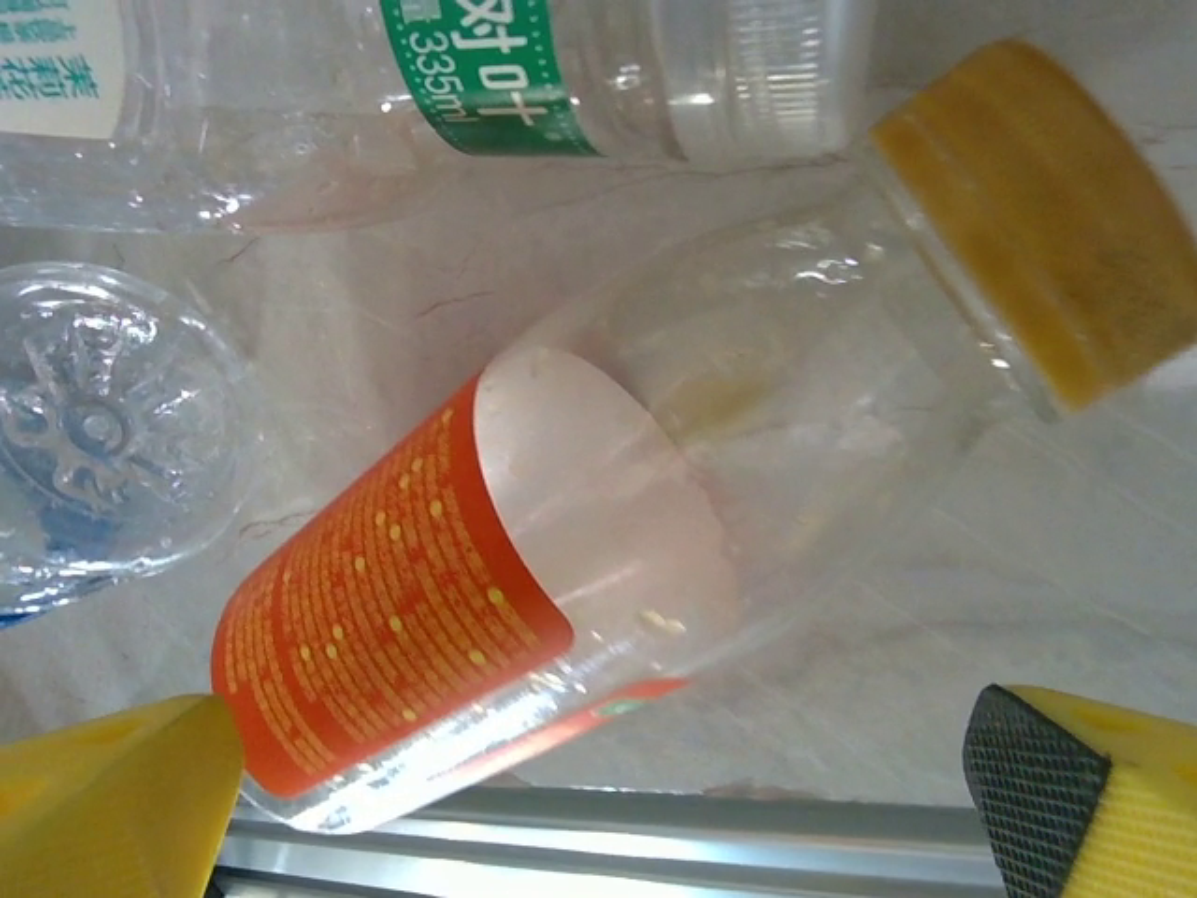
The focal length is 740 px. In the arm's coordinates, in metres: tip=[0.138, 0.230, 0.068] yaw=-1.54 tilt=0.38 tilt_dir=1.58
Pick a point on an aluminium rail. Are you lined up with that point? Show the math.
Aluminium rail: pixel (655, 833)
Where the gripper would land: (631, 669)
Offset right in the picture ≈ -0.010 m (measured in the arm's xy plane; from this camera angle, the point appears right of the landing spot)
Offset up in the picture ≈ -0.100 m
Picture right, in the arm's axes = (cos(yaw), sin(yaw)) = (cos(-1.54), sin(-1.54)) = (0.031, -1.000)
Picture up, in the arm's axes = (-sin(yaw), cos(yaw)) = (1.000, 0.031)
Move = offset right * picture right + offset up * picture up = -0.010 * (0.031, -1.000) + (-0.100) * (1.000, 0.031) = (-0.100, 0.007) m
Target = tip + move = (0.138, 0.230) + (-0.100, 0.007) = (0.038, 0.237) m
Length of the move = sqrt((-0.100)^2 + 0.007^2) = 0.100 m
Lined up (within 0.02 m)? 0.100 >= 0.02, so no
